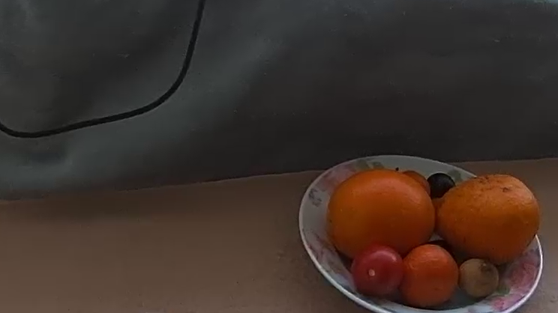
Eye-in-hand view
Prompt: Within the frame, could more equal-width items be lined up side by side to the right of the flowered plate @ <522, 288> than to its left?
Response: no

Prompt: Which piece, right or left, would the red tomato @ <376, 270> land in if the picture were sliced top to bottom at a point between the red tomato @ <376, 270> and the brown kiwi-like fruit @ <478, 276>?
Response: left

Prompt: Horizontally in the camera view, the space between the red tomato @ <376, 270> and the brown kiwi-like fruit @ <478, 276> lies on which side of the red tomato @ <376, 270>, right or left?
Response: right

